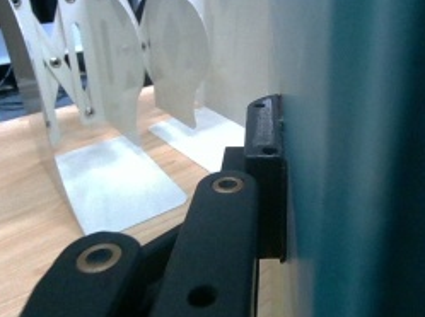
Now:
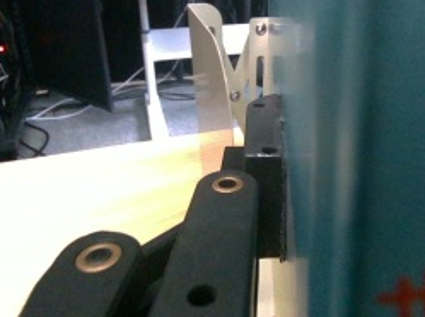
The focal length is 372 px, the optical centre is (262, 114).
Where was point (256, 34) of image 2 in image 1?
[66, 3]
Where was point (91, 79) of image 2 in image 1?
out of view
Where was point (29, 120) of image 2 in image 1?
out of view
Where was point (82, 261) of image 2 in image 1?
on the gripper
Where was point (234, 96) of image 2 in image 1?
[58, 63]
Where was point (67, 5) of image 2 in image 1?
out of view
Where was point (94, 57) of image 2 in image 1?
out of view
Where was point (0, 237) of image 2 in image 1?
out of view
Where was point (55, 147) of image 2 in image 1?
out of view
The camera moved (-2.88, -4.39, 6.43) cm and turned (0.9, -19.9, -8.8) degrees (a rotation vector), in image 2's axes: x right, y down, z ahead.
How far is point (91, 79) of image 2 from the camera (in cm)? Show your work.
Same point in image 1: out of view, so can't triangulate
Depth by eye ≈ 153.9 cm
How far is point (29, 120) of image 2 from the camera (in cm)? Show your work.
Same point in image 1: out of view, so can't triangulate
Depth by eye ≈ 169.8 cm
